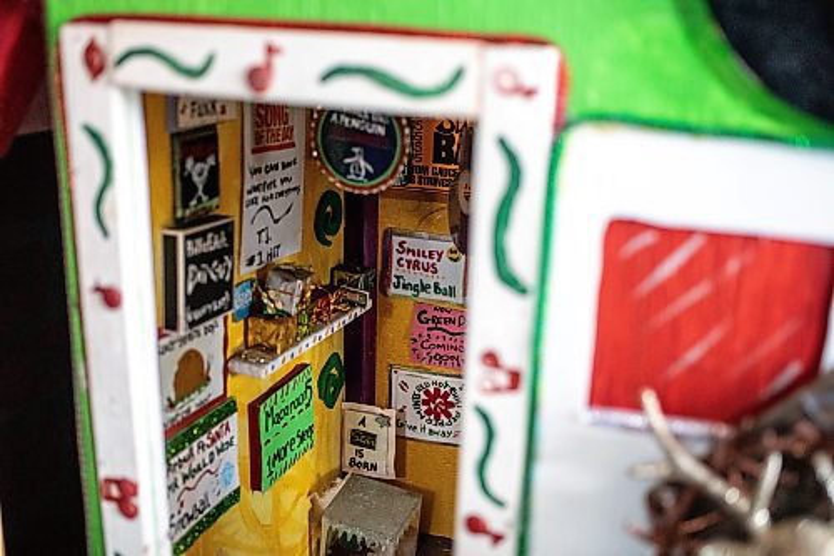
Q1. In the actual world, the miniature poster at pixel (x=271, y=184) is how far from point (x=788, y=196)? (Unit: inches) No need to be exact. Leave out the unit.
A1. 6

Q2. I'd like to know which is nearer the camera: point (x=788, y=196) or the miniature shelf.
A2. point (x=788, y=196)

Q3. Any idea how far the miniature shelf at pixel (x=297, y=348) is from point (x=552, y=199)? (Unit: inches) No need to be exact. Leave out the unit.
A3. 5

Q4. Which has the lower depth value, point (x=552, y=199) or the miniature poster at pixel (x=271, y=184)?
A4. point (x=552, y=199)

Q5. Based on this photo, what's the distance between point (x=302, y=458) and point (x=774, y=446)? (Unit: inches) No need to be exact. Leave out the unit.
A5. 8

